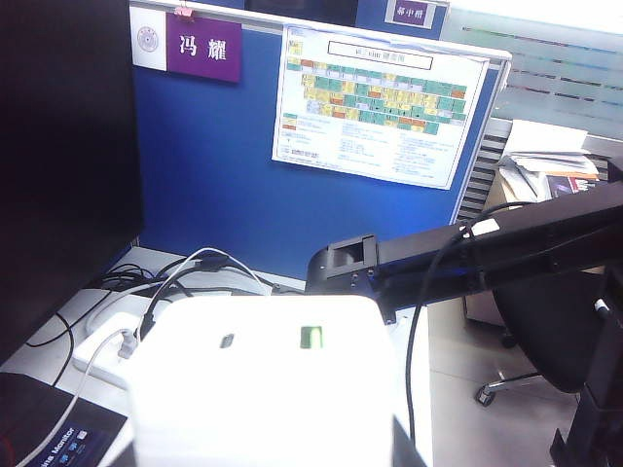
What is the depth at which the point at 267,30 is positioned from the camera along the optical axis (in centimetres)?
62.9

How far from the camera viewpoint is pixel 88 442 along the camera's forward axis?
479 millimetres

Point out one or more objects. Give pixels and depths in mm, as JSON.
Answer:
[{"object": "black arm link", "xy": [467, 248], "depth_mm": 334}]

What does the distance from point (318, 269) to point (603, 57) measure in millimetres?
1852

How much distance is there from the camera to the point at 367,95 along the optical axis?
2.134 ft

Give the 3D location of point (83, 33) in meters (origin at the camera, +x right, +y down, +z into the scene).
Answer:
(-0.210, -0.179, 0.394)

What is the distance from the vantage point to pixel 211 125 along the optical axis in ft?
2.345

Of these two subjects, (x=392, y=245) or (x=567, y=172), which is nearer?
(x=392, y=245)

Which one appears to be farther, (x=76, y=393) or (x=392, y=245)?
(x=76, y=393)

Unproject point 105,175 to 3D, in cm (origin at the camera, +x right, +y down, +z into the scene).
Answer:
(-23.2, -6.4, 48.1)

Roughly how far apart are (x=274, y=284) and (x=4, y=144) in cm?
53.2

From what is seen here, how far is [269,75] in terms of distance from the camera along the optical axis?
0.658 metres

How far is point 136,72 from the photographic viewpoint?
2.258 ft

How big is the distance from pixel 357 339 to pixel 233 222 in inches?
29.76

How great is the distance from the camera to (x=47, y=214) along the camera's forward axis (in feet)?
1.335

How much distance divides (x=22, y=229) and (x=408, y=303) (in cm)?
33.3

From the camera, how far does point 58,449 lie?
46.7 cm

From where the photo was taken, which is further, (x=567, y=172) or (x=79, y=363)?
(x=567, y=172)
